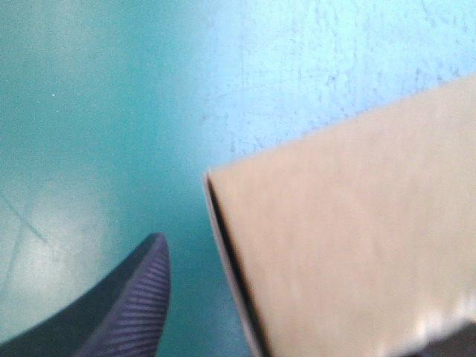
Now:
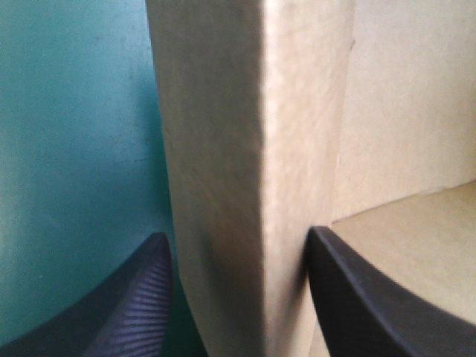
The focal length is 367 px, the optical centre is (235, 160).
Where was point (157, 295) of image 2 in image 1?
on the gripper
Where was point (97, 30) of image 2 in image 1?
[205, 110]
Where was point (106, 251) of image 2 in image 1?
[212, 320]
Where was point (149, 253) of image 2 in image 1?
on the gripper
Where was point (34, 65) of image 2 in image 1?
[153, 144]
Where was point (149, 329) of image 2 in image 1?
on the gripper
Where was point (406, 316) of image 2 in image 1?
on the gripper
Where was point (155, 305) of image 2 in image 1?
on the gripper
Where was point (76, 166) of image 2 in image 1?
[185, 234]
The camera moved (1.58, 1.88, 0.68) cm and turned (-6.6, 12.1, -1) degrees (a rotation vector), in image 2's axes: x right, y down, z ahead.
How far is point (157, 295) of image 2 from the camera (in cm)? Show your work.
Match in image 1: it moves with the camera, so can't triangulate
Depth by eye ≈ 10.0 cm
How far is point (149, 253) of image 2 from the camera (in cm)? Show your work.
Match in image 1: it moves with the camera, so can't triangulate
Depth by eye ≈ 9.9 cm
